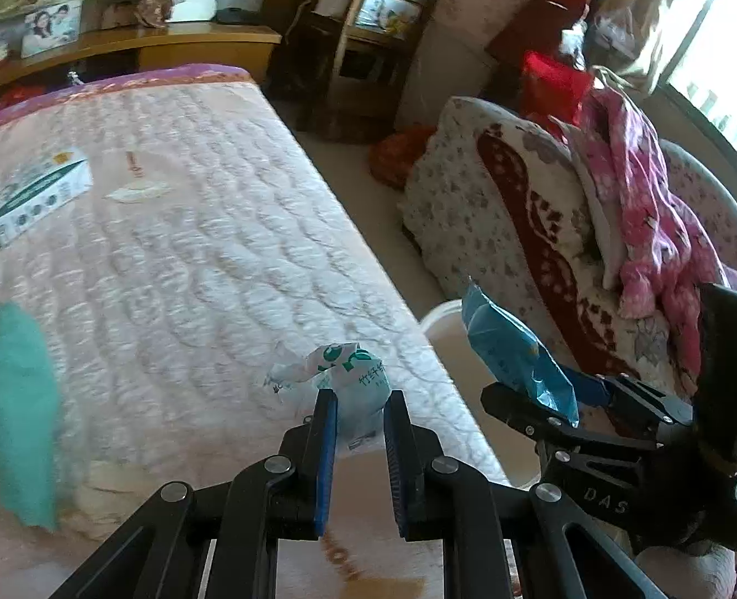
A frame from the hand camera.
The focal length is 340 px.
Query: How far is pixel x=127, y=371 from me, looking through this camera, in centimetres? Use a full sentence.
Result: The range from the camera to pixel x=127, y=371 is 17.0cm.
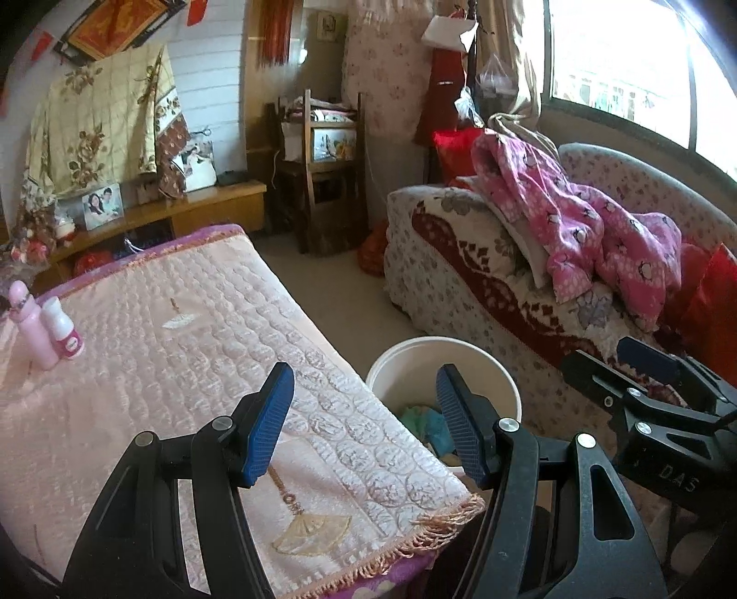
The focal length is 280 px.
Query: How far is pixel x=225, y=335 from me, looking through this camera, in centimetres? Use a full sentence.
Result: The range from the camera to pixel x=225, y=335 is 38.1cm.
